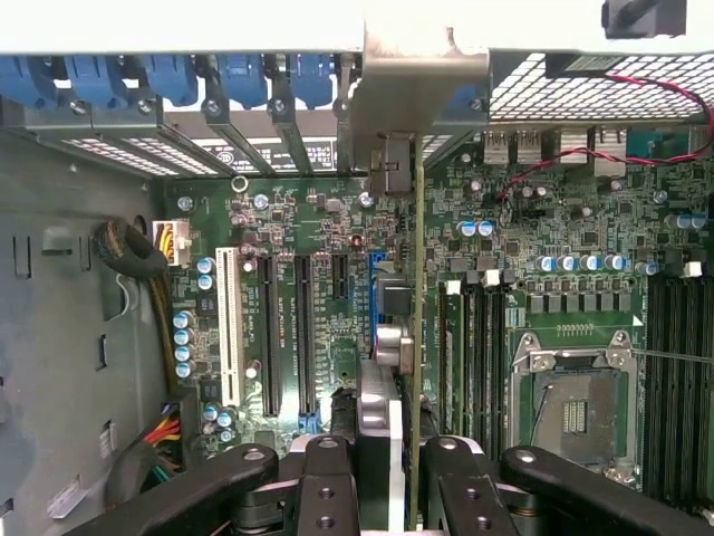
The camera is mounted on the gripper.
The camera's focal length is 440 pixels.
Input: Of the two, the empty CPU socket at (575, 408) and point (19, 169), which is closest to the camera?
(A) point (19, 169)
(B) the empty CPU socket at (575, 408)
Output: A
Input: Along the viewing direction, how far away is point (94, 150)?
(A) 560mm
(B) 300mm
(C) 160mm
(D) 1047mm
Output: C
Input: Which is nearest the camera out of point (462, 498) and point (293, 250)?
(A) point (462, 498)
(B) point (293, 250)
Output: A
